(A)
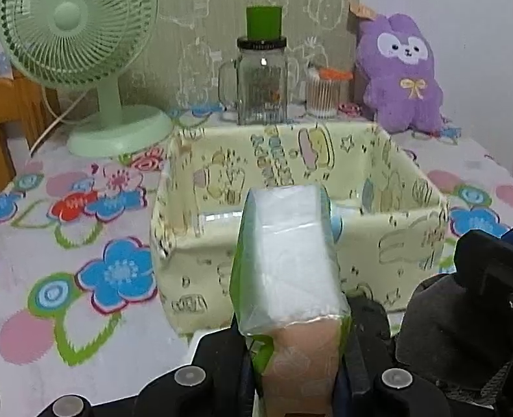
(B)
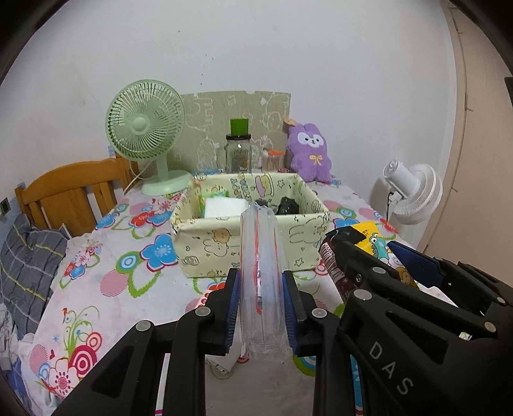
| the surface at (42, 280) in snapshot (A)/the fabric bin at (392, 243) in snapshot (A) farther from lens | The surface at (42, 280) in snapshot (A) |
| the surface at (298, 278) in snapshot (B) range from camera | 26.8 centimeters |
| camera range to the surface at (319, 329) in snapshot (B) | 6.6 centimeters |
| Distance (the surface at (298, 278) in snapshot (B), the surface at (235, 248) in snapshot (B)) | 10.1 centimeters |
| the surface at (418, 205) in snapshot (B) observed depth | 57.6 centimeters |
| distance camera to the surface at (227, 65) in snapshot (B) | 47.9 centimeters |
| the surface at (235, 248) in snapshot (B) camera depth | 23.5 centimeters |
